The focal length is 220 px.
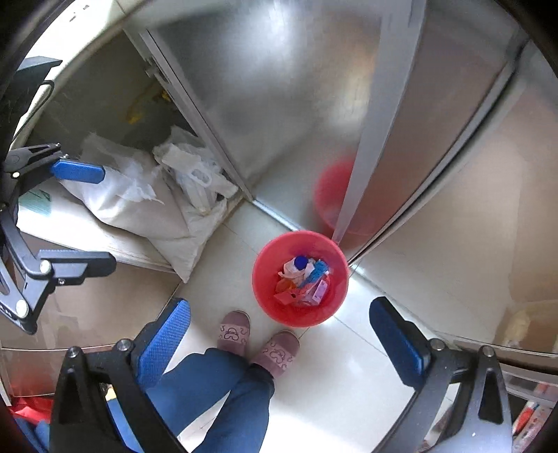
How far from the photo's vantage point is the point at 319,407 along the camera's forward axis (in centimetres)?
55.5

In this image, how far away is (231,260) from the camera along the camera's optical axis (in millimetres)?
703

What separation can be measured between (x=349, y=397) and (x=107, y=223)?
2.865 feet

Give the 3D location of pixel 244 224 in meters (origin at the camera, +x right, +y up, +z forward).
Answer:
(-0.129, 0.041, 0.718)

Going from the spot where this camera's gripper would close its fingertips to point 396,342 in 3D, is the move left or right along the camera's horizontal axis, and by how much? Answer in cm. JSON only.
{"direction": "right", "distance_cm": 4.8}

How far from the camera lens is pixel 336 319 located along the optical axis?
24.81 inches

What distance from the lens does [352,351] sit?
596 mm

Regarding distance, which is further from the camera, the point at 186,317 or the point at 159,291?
the point at 159,291

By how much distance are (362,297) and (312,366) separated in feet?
0.94

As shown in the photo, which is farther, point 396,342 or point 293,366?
point 293,366

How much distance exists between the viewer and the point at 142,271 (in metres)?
0.47

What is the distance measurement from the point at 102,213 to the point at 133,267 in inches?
6.71

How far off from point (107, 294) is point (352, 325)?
2.357 ft

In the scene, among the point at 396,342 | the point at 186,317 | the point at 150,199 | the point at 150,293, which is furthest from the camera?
the point at 150,293

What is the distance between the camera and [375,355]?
1.908ft

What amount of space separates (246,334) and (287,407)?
32.1 cm

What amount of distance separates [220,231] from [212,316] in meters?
0.30

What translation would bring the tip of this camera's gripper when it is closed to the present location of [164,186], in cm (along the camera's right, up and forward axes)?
(-29.7, 16.3, 32.9)

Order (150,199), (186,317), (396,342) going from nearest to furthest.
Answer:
1. (396,342)
2. (186,317)
3. (150,199)

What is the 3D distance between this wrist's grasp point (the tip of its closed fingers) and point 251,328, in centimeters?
59.1

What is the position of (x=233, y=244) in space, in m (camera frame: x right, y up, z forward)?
(-0.167, -0.027, 0.712)

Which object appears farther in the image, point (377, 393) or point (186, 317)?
point (377, 393)

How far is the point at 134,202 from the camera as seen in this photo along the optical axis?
0.37 m

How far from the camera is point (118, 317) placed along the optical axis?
42.9cm

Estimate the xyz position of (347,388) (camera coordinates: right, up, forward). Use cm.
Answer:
(22.5, -52.1, 56.5)

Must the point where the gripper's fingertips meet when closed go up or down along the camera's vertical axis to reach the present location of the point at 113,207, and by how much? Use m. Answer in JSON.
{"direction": "up", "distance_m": 0.098}

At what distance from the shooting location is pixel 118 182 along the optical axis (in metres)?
0.34
